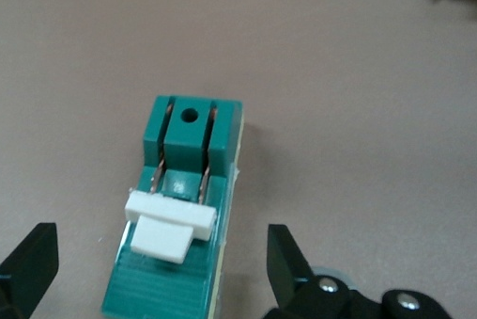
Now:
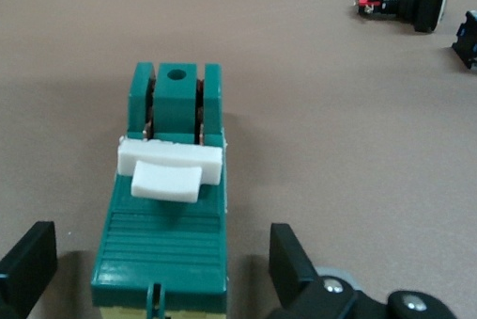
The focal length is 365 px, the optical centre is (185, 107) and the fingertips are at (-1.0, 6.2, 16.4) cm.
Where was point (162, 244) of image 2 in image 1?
[156, 286]
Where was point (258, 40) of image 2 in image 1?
[302, 29]
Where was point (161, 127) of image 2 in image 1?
[173, 164]
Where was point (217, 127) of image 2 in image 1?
[221, 171]
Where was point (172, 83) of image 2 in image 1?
[183, 126]
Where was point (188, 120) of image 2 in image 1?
[197, 160]
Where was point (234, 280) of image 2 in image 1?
[227, 294]
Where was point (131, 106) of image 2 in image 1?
[146, 148]
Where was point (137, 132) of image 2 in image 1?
[152, 167]
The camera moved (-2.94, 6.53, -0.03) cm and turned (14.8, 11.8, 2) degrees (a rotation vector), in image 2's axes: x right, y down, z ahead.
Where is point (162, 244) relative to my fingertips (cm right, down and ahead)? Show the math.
Same point in image 1: (156, 286)
Lens distortion: small
With the camera's turn undone = (156, 286) rotated by (-14.8, -11.8, -2) degrees = (74, 438)
Parallax in y = 438 - 244 = 194 px
Pixels from centre = 438 - 107 = 331 px
Depth = (focal length × move down - pixels from centre × move ahead) / parallax = (365 × 6.53 - 331 × (-0.03)) / 194 = (2383.45 - (-9.93)) / 194 = 2393.38 / 194 = 12.3 cm
Right of the camera = (x - centre x) × depth / focal length = (162 - 185) × 12.3 / 365 = -0.8 cm
Down from the camera = (y - centre y) × depth / focal length = (244 - 107) × 12.3 / 365 = 4.6 cm
From the fingertips = (right, down, depth) - fingertips = (-0.8, 4.6, 12.3) - (-1.0, 6.2, 16.4) = (0.2, -1.6, -4.1) cm
Would closing now pinch that exact spot? no
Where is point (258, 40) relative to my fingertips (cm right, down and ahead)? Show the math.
Same point in image 1: (302, 29)
Lens distortion: small
With the camera's turn undone = (302, 29) rotated by (-14.8, -11.8, -2) degrees = (220, 123)
Parallax in y = 123 - 40 = 83 px
Pixels from centre = 123 - 107 = 16 px
Depth = (focal length × move down - pixels from centre × move ahead) / parallax = (365 × 6.53 - 16 × (-0.03)) / 83 = (2383.45 - (-0.48)) / 83 = 2383.93 / 83 = 28.7 cm
Right of the camera = (x - centre x) × depth / focal length = (258 - 185) × 28.7 / 365 = 5.7 cm
Down from the camera = (y - centre y) × depth / focal length = (40 - 107) × 28.7 / 365 = -5.3 cm
From the fingertips = (right, down, depth) - fingertips = (5.7, -5.3, 28.7) - (-1.0, 6.2, 16.4) = (6.7, -11.5, 12.3) cm
Would closing now pinch that exact spot? no
